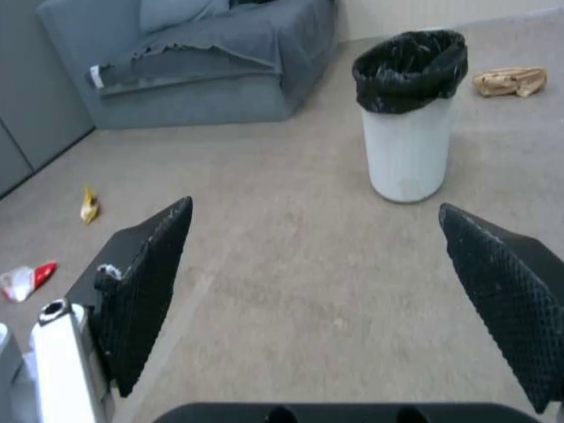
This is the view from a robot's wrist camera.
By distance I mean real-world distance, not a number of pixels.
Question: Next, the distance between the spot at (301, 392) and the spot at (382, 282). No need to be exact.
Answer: Close to 9 inches.

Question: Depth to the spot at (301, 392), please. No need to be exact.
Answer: Around 20 inches.

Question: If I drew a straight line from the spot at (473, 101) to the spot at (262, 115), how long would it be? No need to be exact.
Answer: Looks like 30 inches.

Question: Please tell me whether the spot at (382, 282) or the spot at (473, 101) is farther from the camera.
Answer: That would be the spot at (473, 101).

